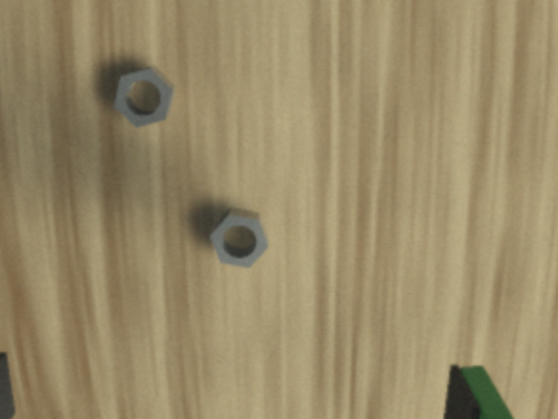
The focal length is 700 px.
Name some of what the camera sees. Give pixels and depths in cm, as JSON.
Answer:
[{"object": "nut", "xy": [234, 253], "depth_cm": 21.9}]

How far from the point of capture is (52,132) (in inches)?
8.35

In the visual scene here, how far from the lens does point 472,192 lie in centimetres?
22.0

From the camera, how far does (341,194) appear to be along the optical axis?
0.219 meters

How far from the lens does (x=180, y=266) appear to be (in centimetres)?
22.6

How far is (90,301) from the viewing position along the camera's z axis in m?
0.229

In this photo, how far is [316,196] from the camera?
219mm

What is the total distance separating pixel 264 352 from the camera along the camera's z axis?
0.236m
